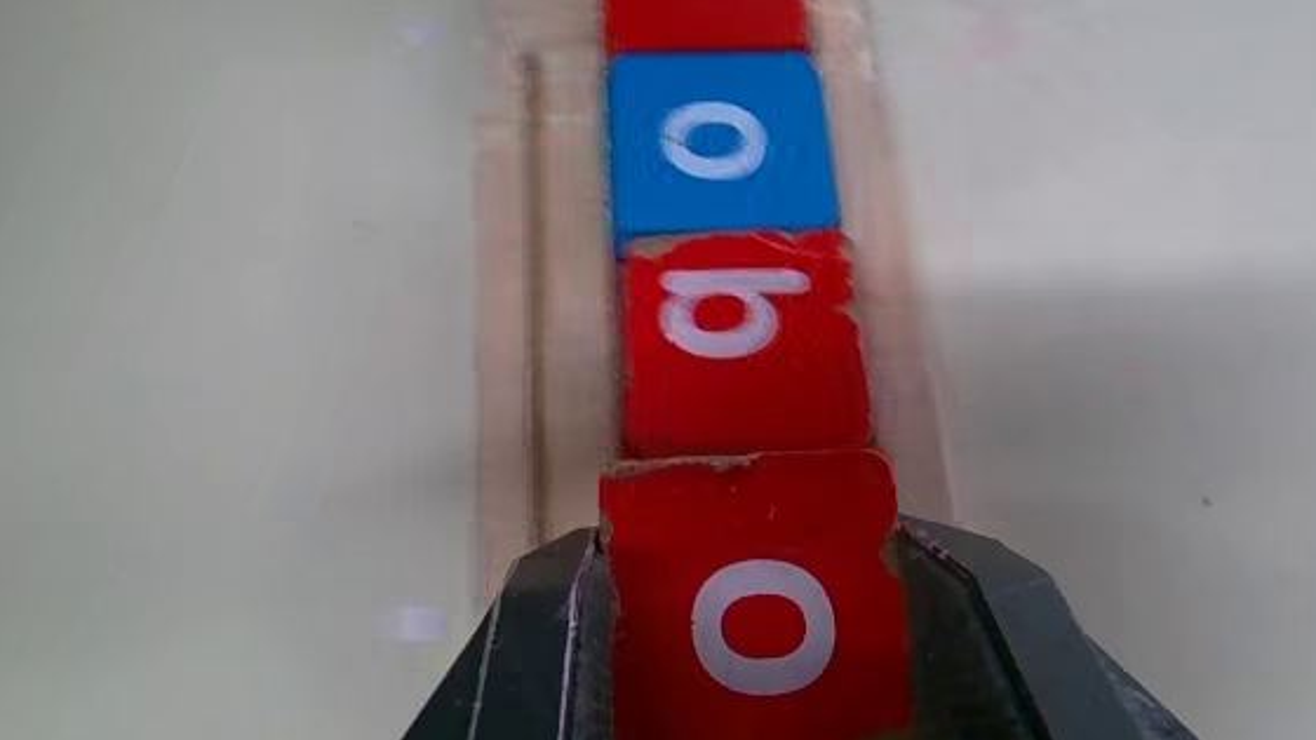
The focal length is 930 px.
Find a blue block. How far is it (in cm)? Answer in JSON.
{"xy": [715, 132], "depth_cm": 12.8}
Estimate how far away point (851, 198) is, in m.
0.131
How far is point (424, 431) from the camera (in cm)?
12.0
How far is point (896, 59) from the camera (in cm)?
13.6
